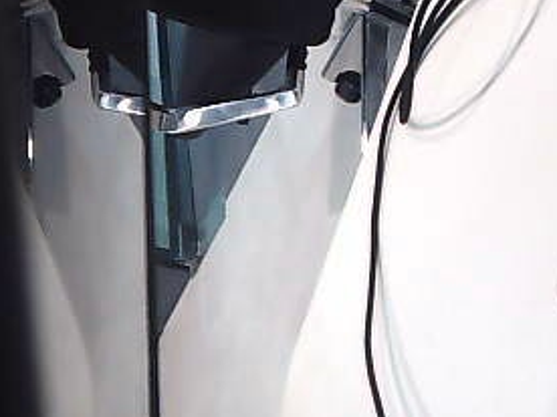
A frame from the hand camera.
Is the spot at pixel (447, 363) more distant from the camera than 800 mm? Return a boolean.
False

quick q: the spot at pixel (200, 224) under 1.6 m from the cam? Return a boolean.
False

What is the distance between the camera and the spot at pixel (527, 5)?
Approx. 40.2 cm

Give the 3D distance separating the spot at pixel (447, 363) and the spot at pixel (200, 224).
Approx. 242.0 cm

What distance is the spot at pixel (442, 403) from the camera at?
Approx. 40.2 cm

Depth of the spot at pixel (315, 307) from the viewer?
Approx. 52.9 cm

